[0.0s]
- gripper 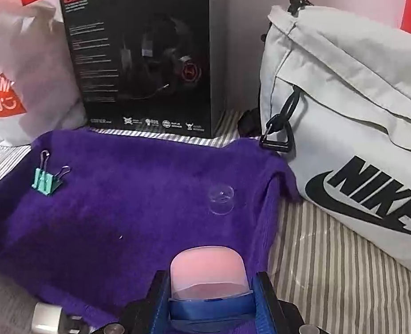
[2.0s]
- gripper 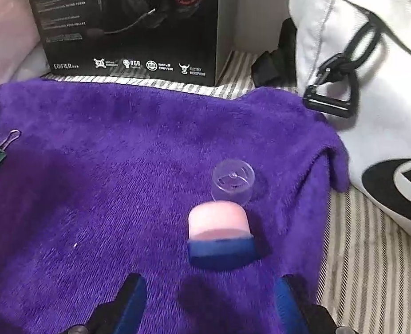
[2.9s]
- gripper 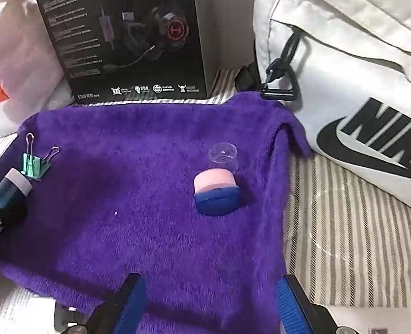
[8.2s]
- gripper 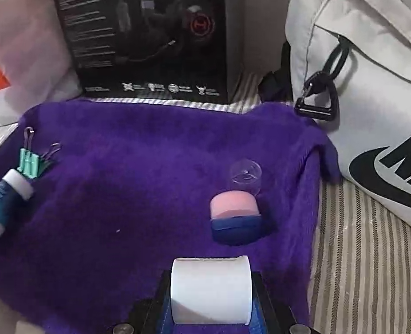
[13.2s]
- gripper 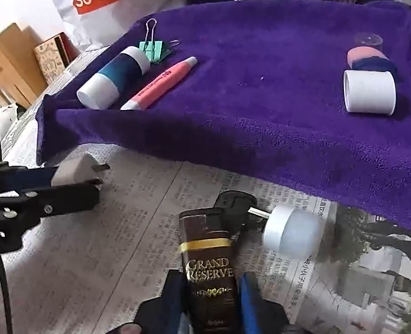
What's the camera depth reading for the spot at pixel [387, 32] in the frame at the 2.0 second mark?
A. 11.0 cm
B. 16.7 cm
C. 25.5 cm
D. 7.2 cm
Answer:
A
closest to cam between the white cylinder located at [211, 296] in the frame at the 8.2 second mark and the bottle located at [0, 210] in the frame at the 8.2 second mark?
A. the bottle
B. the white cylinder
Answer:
B
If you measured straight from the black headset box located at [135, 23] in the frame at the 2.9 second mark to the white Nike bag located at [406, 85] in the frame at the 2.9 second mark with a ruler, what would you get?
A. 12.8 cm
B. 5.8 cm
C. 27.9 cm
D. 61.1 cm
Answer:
C
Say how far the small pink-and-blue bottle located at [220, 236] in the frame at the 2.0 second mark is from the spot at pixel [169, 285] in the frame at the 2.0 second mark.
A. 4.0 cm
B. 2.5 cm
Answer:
A
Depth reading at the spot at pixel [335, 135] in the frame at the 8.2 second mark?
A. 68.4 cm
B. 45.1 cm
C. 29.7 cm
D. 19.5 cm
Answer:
D
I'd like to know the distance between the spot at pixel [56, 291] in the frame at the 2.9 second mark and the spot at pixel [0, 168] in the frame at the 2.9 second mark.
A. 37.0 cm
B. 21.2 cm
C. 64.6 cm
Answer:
B
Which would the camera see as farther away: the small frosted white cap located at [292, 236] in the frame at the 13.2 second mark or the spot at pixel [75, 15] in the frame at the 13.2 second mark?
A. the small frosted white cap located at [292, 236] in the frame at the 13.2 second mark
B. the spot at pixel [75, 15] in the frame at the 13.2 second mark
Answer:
B
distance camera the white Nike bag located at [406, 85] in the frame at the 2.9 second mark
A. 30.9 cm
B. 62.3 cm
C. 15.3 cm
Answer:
C
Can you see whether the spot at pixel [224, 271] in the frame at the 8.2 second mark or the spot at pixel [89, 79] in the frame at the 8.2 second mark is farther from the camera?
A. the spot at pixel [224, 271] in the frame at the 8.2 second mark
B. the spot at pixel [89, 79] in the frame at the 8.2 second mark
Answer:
B
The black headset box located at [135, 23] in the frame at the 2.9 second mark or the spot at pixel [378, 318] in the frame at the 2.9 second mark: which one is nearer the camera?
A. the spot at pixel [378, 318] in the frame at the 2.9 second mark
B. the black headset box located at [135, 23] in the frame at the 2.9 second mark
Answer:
A
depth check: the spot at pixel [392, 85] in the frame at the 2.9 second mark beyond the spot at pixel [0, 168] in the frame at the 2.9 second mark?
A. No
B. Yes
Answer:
A
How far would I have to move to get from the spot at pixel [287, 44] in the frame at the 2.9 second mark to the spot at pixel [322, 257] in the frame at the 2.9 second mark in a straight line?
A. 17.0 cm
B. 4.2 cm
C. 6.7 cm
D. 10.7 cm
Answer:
A
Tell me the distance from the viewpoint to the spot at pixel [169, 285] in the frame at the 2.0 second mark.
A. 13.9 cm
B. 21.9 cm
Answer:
A
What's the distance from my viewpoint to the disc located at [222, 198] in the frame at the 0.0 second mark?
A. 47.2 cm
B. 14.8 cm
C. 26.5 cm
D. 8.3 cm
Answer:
C
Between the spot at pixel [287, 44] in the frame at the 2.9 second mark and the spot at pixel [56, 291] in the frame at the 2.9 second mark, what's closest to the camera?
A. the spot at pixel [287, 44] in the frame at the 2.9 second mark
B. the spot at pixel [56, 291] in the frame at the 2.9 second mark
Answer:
B
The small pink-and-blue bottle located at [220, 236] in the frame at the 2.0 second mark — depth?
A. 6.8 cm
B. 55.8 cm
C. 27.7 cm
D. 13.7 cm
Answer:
D
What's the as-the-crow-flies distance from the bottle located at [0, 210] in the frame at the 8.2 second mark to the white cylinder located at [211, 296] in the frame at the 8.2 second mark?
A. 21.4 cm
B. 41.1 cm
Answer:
A
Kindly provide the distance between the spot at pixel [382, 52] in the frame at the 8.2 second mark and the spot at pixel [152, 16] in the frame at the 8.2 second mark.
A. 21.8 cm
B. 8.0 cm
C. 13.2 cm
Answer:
A
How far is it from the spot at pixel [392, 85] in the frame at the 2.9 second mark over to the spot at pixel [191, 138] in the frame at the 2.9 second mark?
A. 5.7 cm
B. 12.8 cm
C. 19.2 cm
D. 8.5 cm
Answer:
C
